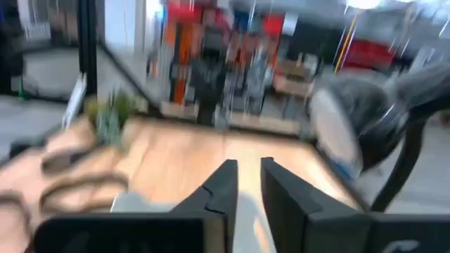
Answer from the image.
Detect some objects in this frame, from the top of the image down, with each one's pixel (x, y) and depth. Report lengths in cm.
- red bin: [361, 53], 356.9 cm
- cardboard box: [284, 67], 366.2 cm
- green potted plant: [109, 117], 55.2 cm
- black strap: [46, 206], 35.3 cm

